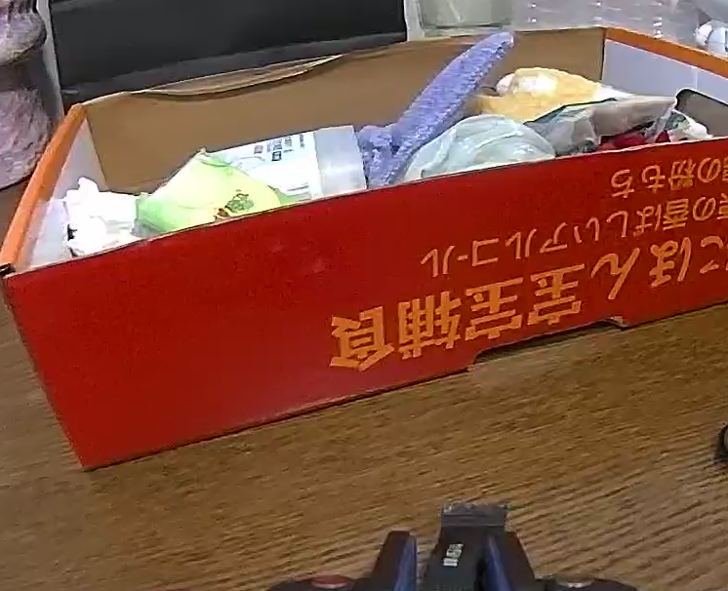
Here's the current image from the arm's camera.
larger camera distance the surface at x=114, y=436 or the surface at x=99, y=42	The surface at x=99, y=42
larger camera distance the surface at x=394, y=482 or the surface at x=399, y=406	The surface at x=399, y=406
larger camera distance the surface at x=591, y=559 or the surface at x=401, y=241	The surface at x=401, y=241
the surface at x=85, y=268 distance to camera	18.5 centimeters
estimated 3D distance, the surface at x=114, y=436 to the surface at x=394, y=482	8.8 centimeters
